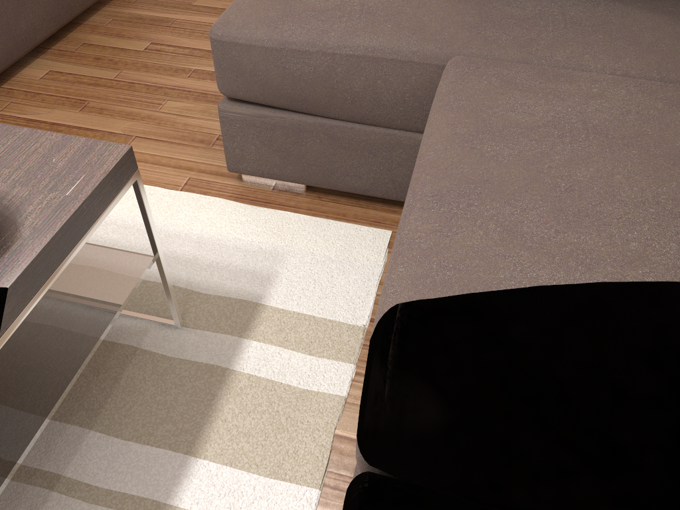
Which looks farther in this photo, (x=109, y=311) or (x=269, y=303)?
(x=269, y=303)

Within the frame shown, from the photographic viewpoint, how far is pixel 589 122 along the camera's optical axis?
117 centimetres

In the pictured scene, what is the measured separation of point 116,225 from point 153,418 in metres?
0.68

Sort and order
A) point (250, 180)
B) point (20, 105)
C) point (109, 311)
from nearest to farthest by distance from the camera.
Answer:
1. point (109, 311)
2. point (250, 180)
3. point (20, 105)

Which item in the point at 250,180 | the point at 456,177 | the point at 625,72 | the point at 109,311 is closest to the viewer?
the point at 456,177

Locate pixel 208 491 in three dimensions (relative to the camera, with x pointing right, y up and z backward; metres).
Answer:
(-0.27, -0.49, -1.21)

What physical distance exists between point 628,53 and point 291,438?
1.20 metres

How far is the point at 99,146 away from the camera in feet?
3.67

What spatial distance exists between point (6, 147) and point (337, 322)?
84 cm

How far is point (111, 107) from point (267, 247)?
3.32ft

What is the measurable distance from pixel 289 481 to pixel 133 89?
5.72 ft

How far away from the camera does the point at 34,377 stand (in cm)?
110

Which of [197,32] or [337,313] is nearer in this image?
[337,313]

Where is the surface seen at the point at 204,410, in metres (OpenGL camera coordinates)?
(-0.31, -0.35, -1.35)

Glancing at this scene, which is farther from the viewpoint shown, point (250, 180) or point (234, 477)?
point (250, 180)

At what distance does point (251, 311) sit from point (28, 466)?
0.60 m

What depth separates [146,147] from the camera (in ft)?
6.81

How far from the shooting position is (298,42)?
1.52 m

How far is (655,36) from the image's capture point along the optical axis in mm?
1447

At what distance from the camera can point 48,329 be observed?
1.17 m

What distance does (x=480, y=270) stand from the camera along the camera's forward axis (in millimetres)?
896

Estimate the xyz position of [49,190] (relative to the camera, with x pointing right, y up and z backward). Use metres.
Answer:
(-0.51, 0.11, -1.02)

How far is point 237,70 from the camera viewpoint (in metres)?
1.61
